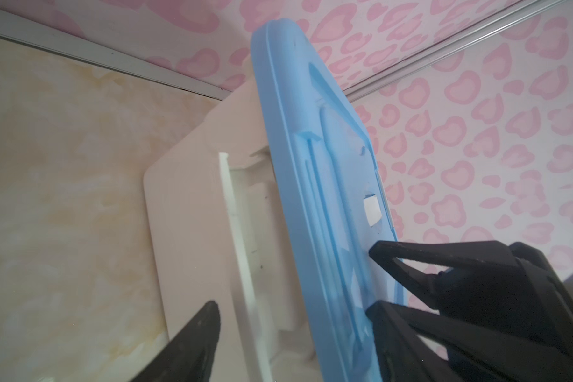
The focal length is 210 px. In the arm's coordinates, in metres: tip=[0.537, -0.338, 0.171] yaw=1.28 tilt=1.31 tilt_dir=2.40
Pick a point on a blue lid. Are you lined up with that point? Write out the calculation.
Blue lid: pixel (337, 258)
Going straight down, the gripper lands at: (292, 314)
Gap right in the image ≈ 0.008 m
Gap up in the image ≈ 0.021 m
Image right, in the arm's axes = (cos(yaw), sin(yaw)) = (cos(1.28), sin(1.28)) = (0.287, 0.958)
Image up, in the arm's axes = (-sin(yaw), cos(yaw)) = (-0.958, 0.287)
Move = gap right * image right + gap up * image up = 0.008 * (0.287, 0.958) + 0.021 * (-0.958, 0.287) = (-0.018, 0.014) m
Goal = tip + move = (0.537, -0.338) + (-0.018, 0.014) = (0.519, -0.324) m
Length of the move = sqrt((-0.018)^2 + 0.014^2) = 0.023 m
Lined up (within 0.02 m)? 0.023 >= 0.02, so no
